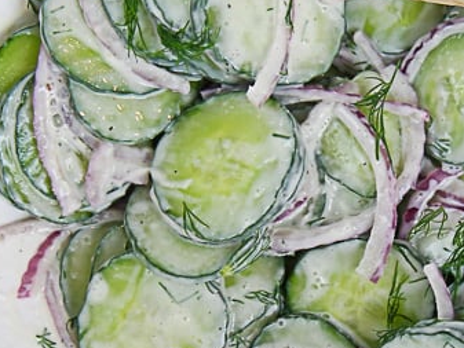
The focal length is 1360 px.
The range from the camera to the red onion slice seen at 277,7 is 35.4 cm.
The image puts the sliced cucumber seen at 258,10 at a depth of 35.2 cm.
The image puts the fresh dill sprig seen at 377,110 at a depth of 37.5 cm.
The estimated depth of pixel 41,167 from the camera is 36.7 cm.
